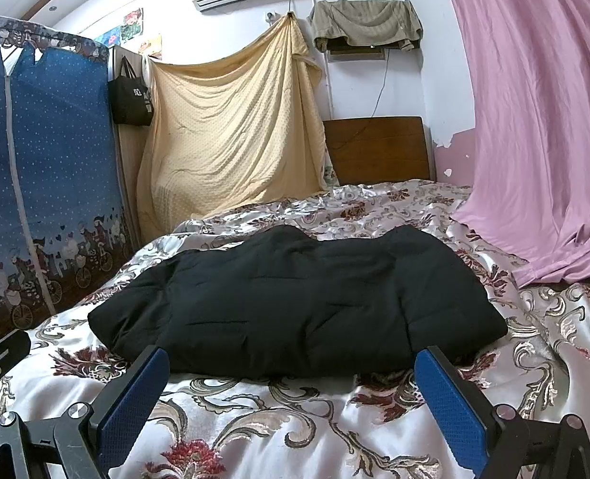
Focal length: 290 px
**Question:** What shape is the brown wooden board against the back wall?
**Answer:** It is roughly rectangular with a rounded upper corner.

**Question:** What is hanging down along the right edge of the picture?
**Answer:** It is a long pink curtain or piece of draped cloth.

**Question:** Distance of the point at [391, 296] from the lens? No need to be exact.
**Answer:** Approximately 0.3 metres

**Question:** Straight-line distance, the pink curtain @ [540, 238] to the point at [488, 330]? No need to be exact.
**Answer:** Approximately 0.5 metres

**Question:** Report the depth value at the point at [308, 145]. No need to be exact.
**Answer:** Approximately 1.9 metres

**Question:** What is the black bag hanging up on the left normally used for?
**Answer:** Carrying belongings

